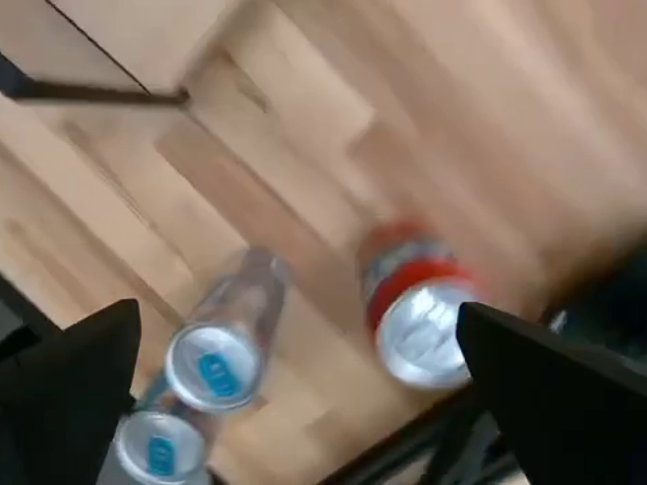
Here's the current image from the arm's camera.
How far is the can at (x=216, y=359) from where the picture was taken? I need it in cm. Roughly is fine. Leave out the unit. 22
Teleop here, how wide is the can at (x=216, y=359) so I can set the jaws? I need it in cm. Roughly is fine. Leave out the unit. 5
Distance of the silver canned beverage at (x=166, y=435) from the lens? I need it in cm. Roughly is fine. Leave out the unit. 24
